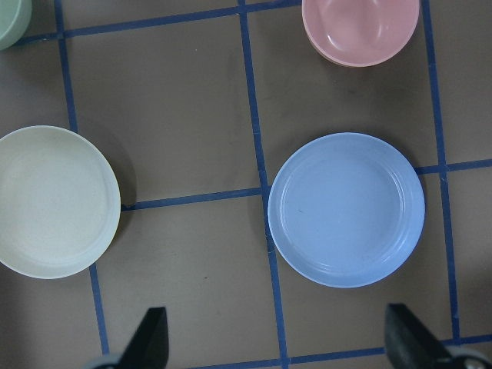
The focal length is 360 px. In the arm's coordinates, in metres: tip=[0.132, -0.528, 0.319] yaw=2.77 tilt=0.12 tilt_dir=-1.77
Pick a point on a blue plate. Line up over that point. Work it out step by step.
Blue plate: at (345, 209)
Spot straight below the gripper: (262, 228)
Offset right in the image ≈ 0.111 m
Offset up in the image ≈ 0.024 m
Image right, in the arm's axes = (cos(yaw), sin(yaw)) = (cos(2.77), sin(2.77)) = (-0.932, 0.363)
Image up, in the arm's axes = (-sin(yaw), cos(yaw)) = (-0.363, -0.932)
Move = offset right × image right + offset up × image up = 0.111 × (-0.932, 0.363) + 0.024 × (-0.363, -0.932) = (-0.112, 0.018) m
Goal = tip + move = (0.132, -0.528) + (-0.112, 0.018) = (0.020, -0.510) m
Distance to move = √((-0.112)² + 0.018²) = 0.113 m
Lined up to begin with (within 0.02 m)? 0.113 ≥ 0.02, so no
